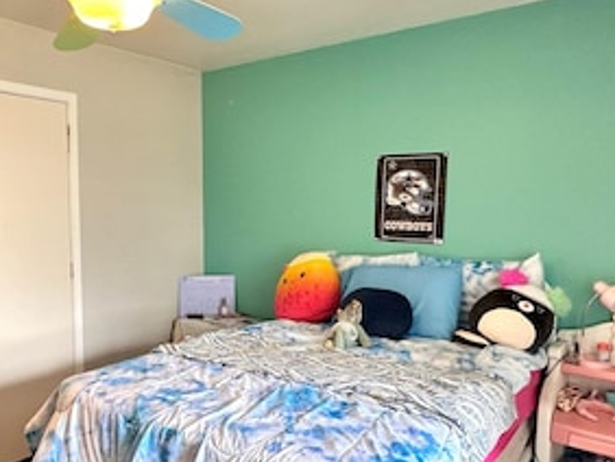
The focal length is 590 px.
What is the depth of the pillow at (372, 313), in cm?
291.2
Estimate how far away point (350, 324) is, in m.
2.758
